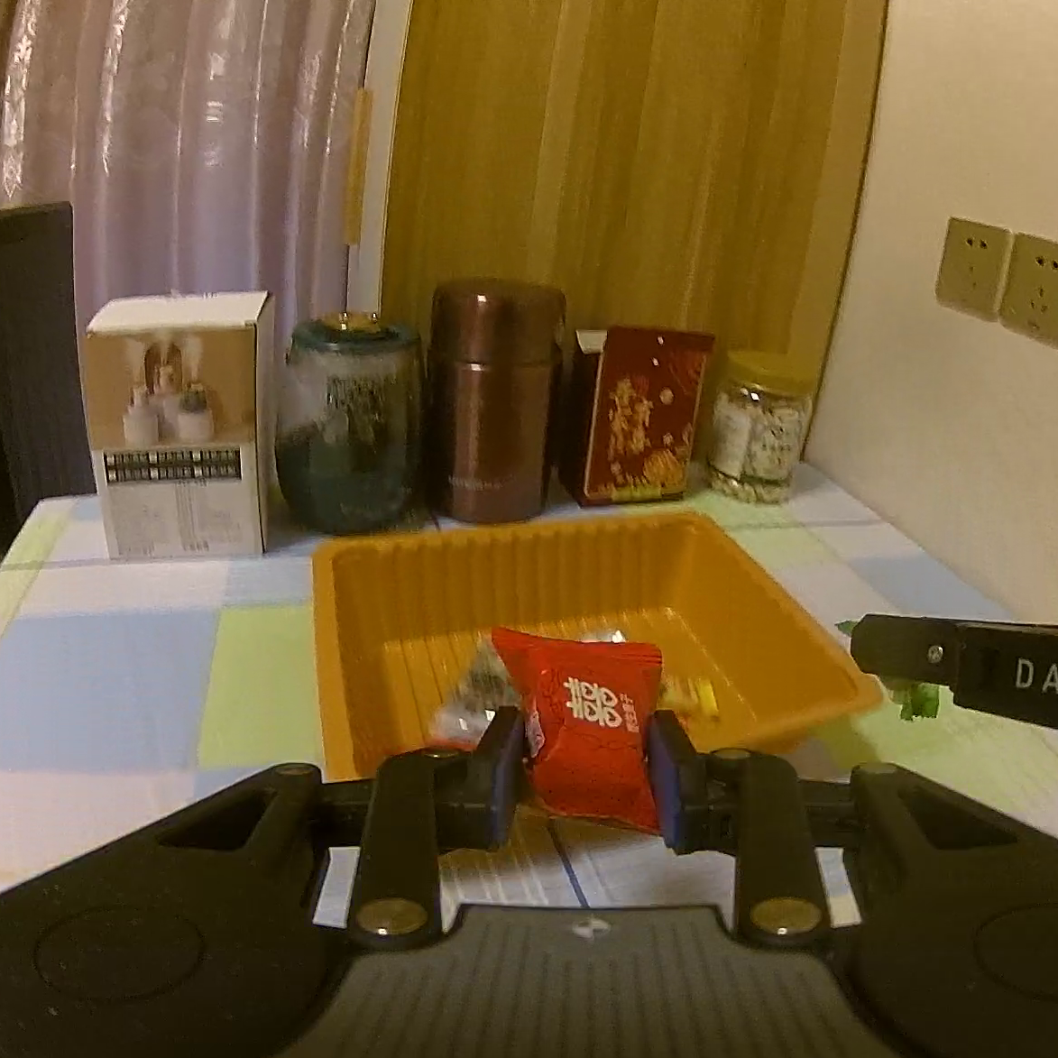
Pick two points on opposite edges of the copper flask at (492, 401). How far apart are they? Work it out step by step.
Physical span ~ 10.2 cm
Edge pixels: (429, 397), (552, 405)
Span in pixels = sqrt((552 - 429)**2 + (405 - 397)**2) = 123 px
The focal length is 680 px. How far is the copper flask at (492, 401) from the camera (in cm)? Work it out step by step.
Depth = focal length * physical span / span in pixels = 680 * 10.2 / 123 = 56.4 cm
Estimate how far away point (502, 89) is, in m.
0.477
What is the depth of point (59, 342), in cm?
62.8
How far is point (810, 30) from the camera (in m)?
0.522
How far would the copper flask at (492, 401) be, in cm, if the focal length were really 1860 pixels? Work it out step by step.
Depth = focal length * physical span / span in pixels = 1860 * 10.2 / 123 = 154.2 cm
